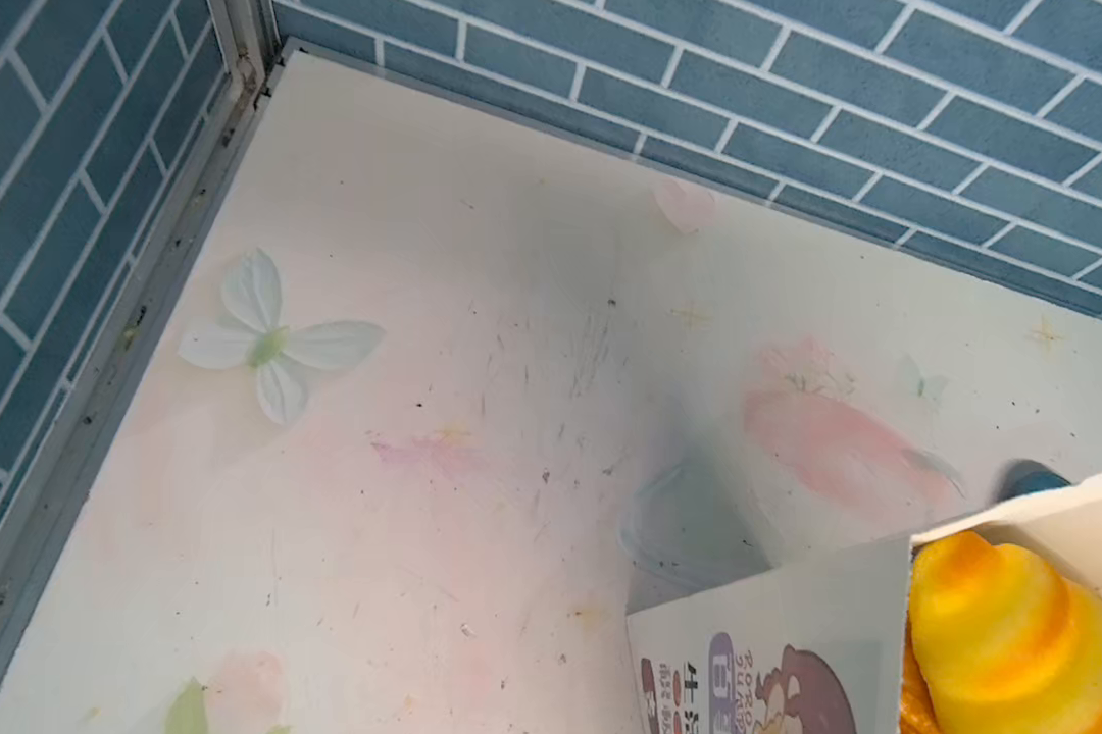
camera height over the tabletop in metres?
0.411
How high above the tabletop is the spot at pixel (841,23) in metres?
0.145
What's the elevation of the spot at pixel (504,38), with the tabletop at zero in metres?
0.047
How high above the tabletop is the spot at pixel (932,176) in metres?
0.063
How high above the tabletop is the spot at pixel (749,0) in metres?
0.136
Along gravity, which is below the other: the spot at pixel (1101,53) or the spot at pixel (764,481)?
spot at pixel (764,481)
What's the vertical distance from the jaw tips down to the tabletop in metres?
0.308
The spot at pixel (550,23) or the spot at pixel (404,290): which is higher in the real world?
spot at pixel (550,23)
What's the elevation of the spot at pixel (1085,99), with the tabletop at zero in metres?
0.157
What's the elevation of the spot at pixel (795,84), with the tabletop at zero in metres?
0.093
